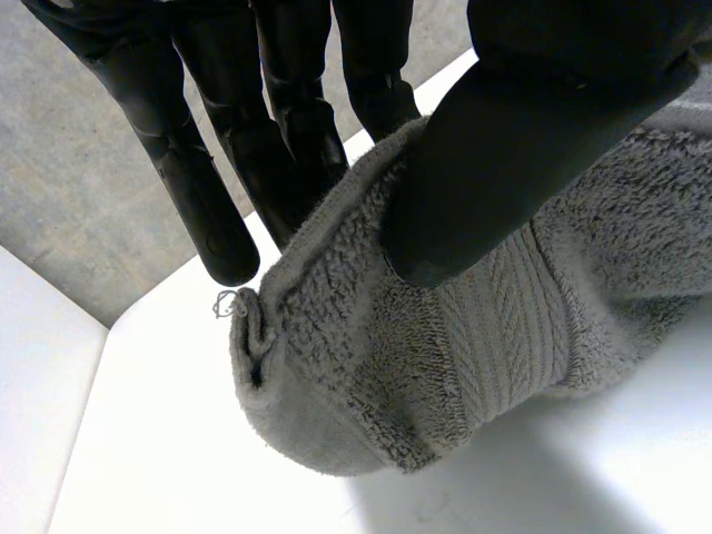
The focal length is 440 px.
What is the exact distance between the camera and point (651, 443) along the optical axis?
0.17 metres

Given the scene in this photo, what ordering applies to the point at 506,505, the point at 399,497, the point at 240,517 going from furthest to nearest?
the point at 240,517, the point at 399,497, the point at 506,505

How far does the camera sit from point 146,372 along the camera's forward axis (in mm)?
487

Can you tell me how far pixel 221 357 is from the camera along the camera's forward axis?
1.372 feet

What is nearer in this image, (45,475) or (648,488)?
(648,488)

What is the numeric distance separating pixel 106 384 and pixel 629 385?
54.6 cm

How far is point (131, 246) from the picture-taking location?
0.66 m

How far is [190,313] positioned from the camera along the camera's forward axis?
21.10 inches

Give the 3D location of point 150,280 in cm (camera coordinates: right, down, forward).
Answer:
(-32.5, 1.6, 68.5)

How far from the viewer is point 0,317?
502mm

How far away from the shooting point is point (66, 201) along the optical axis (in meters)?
0.60

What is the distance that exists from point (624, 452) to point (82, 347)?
0.64m

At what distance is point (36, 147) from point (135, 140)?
0.393ft

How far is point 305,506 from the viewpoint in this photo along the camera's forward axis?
24.4cm

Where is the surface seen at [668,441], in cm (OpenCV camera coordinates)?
(12.3, 6.7, 17.0)

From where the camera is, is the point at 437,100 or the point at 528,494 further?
the point at 437,100

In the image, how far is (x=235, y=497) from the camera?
0.913 ft

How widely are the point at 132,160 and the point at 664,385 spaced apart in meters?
0.65

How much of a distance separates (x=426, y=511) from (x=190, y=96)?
597mm

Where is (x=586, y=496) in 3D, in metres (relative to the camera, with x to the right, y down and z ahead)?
(0.091, 0.090, 0.172)

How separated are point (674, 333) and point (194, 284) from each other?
0.55 meters

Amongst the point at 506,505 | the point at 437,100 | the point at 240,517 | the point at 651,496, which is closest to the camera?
the point at 651,496

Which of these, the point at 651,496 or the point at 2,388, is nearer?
the point at 651,496
